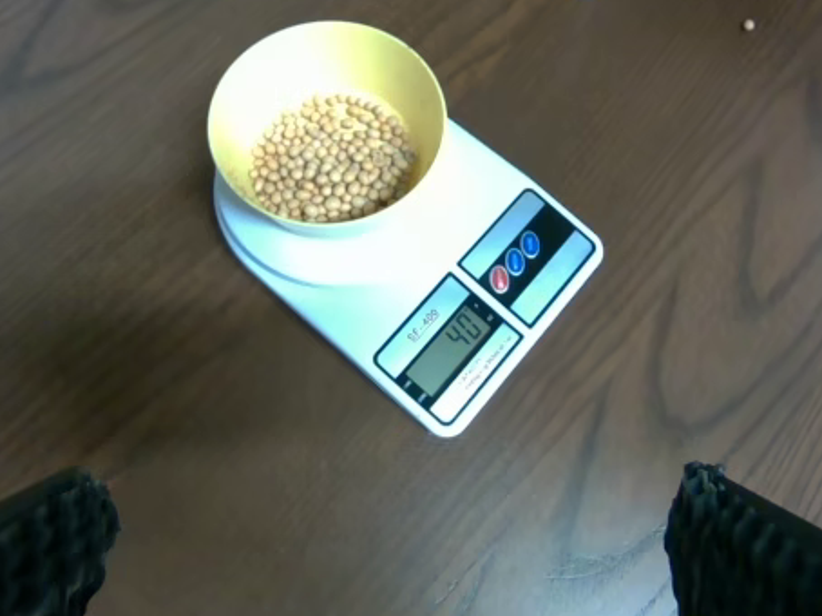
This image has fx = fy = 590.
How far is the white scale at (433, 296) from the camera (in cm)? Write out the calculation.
Real span: about 15.0 cm
Edge pixels: (317, 328), (477, 140)
Span in the image = sqrt((477 - 317)^2 + (328 - 140)^2) = 247 px
Depth = focal length * real span / span in the image = 590 * 15.0 / 247 = 35.8 cm
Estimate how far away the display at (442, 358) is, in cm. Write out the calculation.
Real span: about 5.3 cm
Edge pixels: (418, 386), (479, 315)
Span in the image = sqrt((479 - 418)^2 + (386 - 315)^2) = 94 px
Depth = focal length * real span / span in the image = 590 * 5.3 / 94 = 33.3 cm
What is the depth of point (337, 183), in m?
0.315
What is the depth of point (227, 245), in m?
0.361
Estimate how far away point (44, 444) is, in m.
0.321
